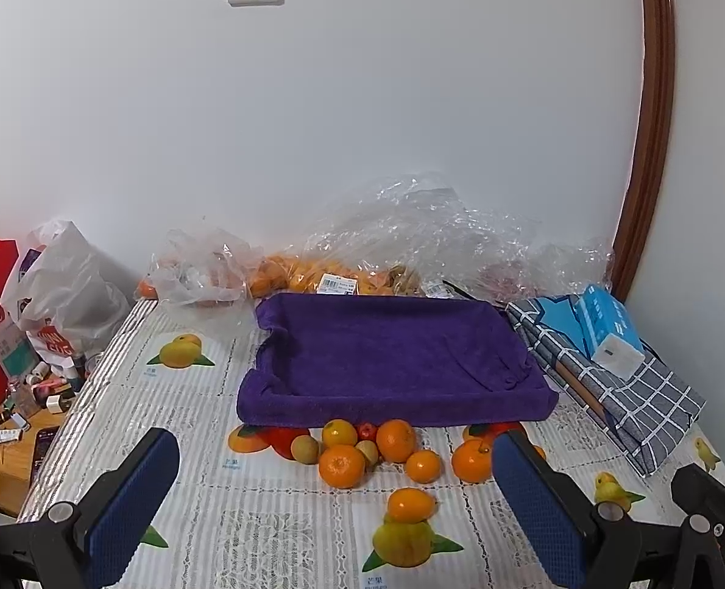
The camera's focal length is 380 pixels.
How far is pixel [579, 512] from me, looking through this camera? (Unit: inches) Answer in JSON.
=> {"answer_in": 2.6}
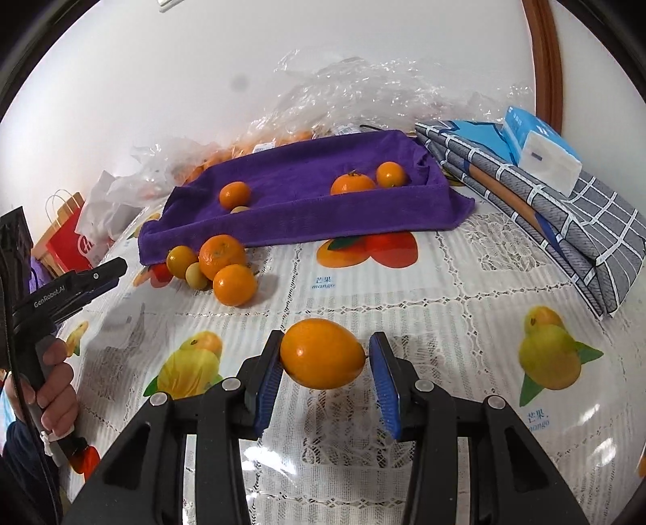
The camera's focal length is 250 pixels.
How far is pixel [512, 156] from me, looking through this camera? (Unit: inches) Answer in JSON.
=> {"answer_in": 9.3}
